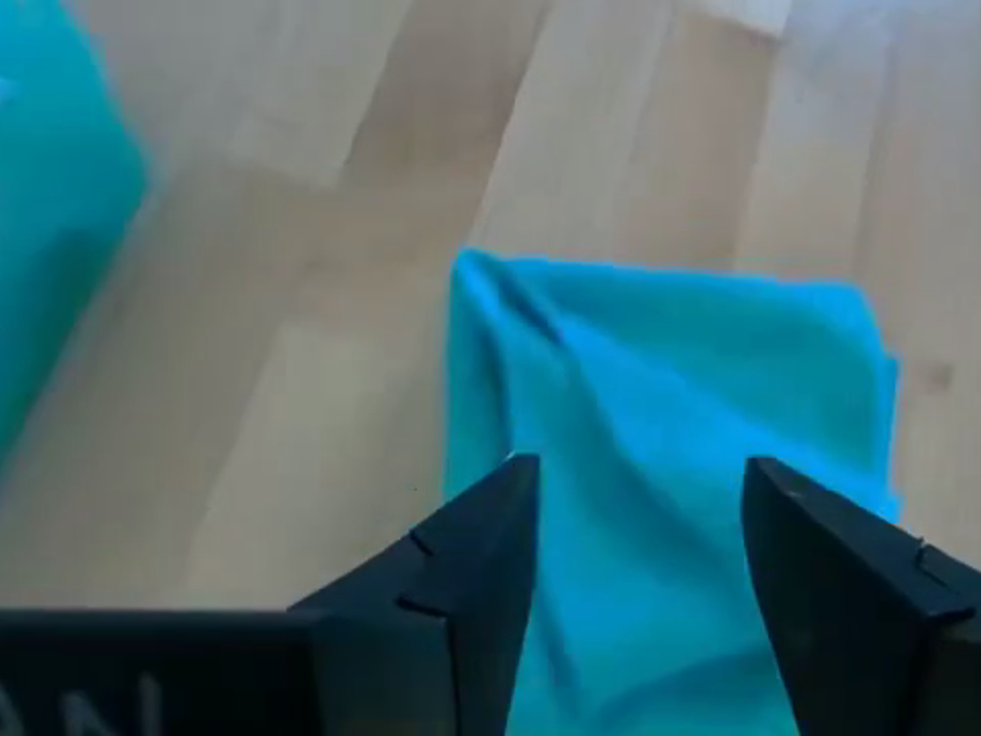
**The teal towel at x=646, y=375: nearer than 0.23 m to the end effector's fingertips? Return a boolean.**
True

